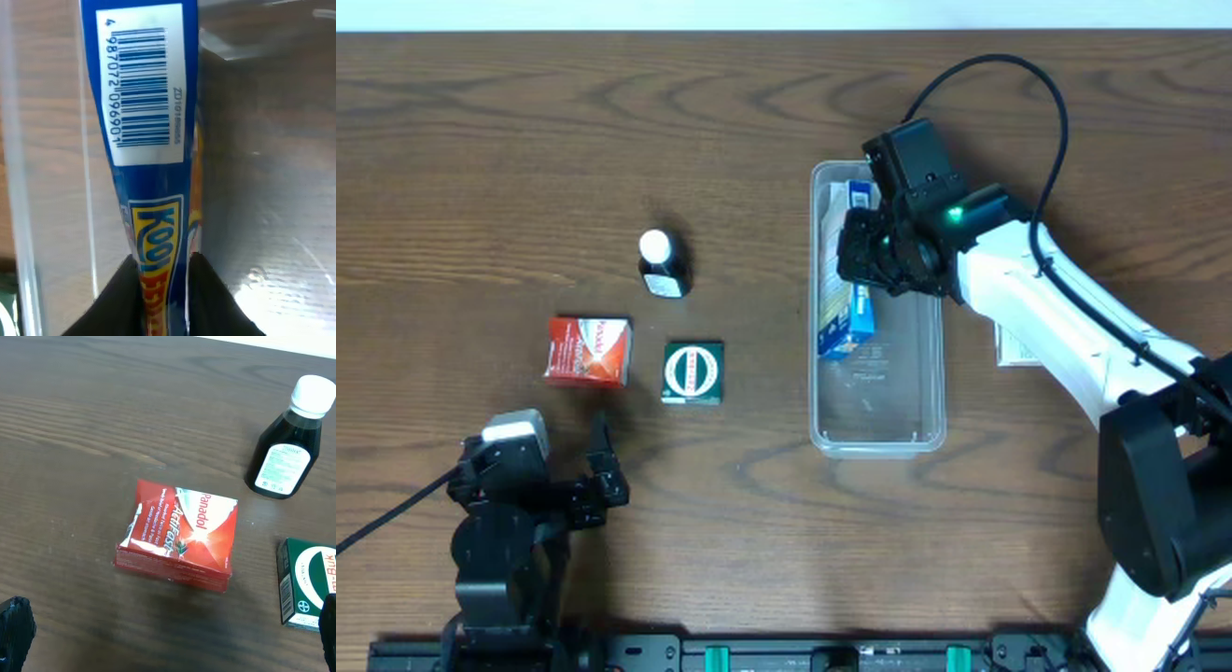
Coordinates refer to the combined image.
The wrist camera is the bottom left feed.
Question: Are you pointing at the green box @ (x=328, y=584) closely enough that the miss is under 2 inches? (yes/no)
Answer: No

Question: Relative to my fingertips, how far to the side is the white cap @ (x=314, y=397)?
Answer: From here, 4.3 inches to the right.

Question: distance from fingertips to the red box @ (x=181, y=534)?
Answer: 5.0 inches.

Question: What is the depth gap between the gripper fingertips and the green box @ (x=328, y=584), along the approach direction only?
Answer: That'd be 3.8 inches.

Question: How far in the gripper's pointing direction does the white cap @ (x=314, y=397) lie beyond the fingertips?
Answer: Around 6.6 inches forward.

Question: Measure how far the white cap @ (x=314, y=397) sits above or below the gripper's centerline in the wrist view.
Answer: It's 1.8 inches up.

